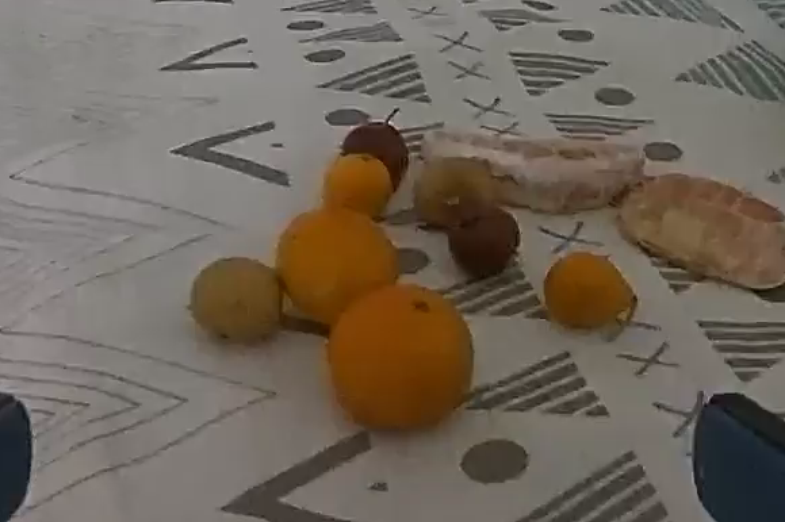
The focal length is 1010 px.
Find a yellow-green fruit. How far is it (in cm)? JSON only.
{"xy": [232, 300], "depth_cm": 30.0}
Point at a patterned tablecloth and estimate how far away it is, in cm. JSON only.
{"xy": [52, 126], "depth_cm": 41.1}
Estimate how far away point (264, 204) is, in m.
0.370
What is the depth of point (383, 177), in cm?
36.5
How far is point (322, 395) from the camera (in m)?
0.289
